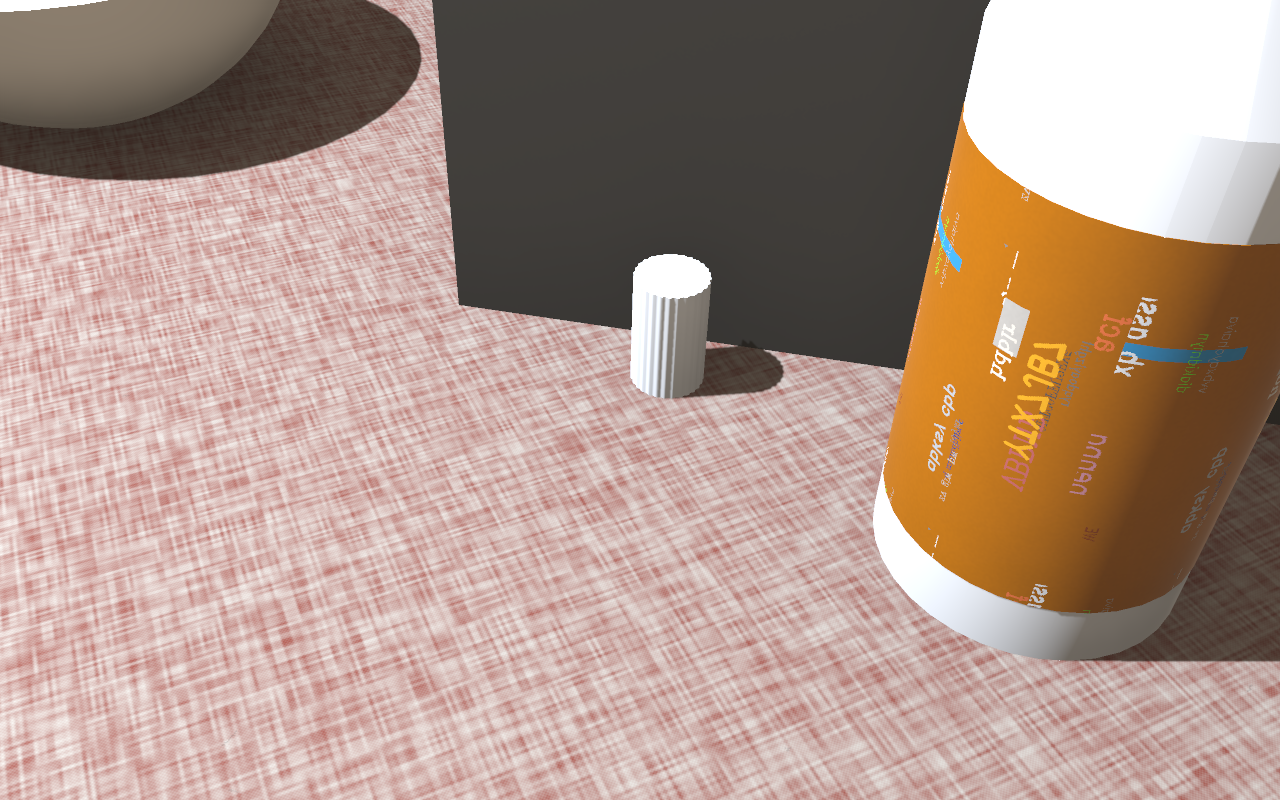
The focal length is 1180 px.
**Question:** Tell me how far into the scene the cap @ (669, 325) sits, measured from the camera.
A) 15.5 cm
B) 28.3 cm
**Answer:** B

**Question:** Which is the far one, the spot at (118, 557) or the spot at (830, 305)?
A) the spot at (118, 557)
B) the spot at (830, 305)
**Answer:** B

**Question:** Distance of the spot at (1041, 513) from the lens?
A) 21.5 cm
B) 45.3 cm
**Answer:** A

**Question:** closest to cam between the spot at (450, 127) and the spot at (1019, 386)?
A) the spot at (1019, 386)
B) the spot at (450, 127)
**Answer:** A

